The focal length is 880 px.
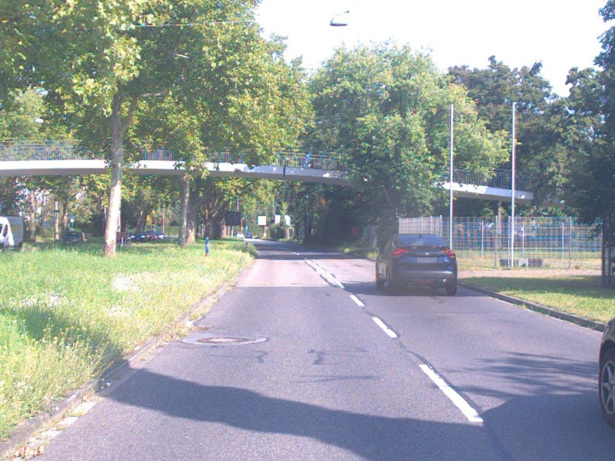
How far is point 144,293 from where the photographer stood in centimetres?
1612

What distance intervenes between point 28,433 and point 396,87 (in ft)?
154

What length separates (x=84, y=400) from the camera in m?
7.89

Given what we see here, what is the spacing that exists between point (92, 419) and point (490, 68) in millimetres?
60178

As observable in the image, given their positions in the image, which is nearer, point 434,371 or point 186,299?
point 434,371

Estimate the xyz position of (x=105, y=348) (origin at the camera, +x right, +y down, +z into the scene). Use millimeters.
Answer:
(-2172, 1206, 9475)

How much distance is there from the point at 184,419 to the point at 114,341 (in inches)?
117

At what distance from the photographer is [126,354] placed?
33.1 ft

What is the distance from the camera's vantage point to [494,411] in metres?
7.51

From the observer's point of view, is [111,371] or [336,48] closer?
[111,371]

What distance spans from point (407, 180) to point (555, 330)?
36.8 meters

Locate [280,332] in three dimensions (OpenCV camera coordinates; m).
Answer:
(-0.42, 1.50, 13.44)

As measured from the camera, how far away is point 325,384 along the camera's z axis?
888cm

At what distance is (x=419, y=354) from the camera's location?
11156 mm

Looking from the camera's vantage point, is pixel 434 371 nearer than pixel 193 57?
Yes

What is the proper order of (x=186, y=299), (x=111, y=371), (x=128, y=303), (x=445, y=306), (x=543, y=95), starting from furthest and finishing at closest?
(x=543, y=95) → (x=445, y=306) → (x=186, y=299) → (x=128, y=303) → (x=111, y=371)

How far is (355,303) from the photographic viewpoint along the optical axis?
63.4ft

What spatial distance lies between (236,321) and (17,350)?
7685 millimetres

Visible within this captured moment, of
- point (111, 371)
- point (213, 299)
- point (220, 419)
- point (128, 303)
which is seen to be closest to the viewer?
point (220, 419)

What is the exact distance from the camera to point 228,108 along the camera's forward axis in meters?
39.4

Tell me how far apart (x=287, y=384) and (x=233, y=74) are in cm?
2299

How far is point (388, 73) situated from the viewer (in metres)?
48.4

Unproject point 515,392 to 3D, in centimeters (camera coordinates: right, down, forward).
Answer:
(202, 151, 852)
